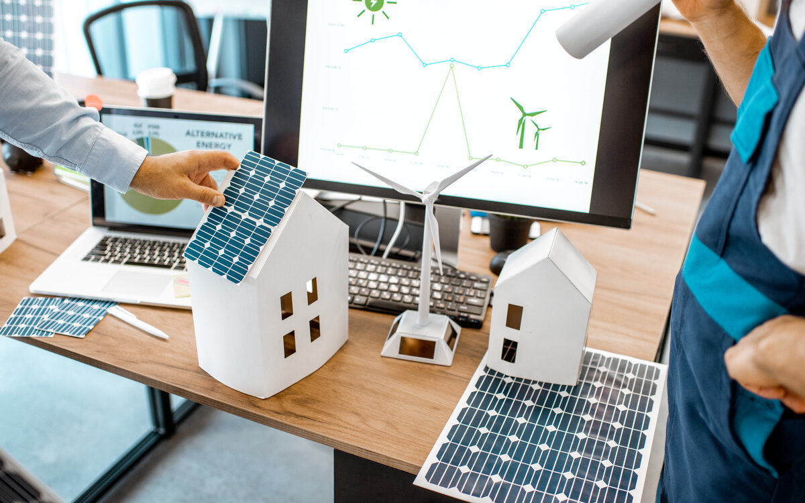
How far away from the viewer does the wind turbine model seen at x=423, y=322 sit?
132 cm

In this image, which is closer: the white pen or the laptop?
the white pen

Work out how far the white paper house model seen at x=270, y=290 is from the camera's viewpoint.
115 cm

